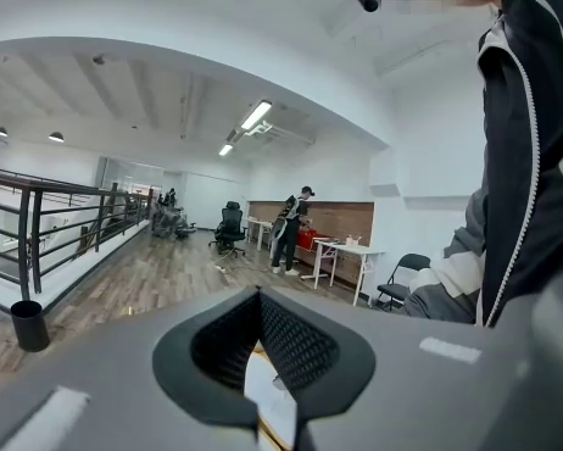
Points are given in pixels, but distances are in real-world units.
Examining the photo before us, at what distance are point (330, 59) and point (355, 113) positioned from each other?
26.88 inches

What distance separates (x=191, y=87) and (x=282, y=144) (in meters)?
2.848

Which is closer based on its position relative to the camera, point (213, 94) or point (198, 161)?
point (213, 94)

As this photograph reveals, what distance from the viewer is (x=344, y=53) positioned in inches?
63.52

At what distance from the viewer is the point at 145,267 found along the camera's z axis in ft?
7.227

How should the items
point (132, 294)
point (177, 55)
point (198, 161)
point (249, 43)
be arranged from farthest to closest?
point (198, 161) → point (132, 294) → point (249, 43) → point (177, 55)

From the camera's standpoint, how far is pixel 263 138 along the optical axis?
4576 millimetres

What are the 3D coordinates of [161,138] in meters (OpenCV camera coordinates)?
(-3.806, -2.724, 4.654)

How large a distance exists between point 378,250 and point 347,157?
1698 millimetres

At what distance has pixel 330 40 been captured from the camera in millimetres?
1493

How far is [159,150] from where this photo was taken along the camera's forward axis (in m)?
4.685

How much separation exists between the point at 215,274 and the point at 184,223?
2579mm

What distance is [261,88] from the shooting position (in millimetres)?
1313

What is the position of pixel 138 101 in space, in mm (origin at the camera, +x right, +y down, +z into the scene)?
(-3679, -3150, 3210)

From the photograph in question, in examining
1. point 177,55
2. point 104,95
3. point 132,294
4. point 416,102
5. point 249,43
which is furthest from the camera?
point 104,95

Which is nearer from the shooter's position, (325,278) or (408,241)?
(408,241)

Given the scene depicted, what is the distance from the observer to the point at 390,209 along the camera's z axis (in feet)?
7.790

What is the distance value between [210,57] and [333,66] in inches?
53.45

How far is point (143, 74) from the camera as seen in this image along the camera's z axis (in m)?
2.336

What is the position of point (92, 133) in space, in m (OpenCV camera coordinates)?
(-5.961, -2.738, 3.503)

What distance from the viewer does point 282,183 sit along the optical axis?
15.765 ft

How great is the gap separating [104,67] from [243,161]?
4760mm

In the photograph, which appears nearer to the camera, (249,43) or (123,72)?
(249,43)
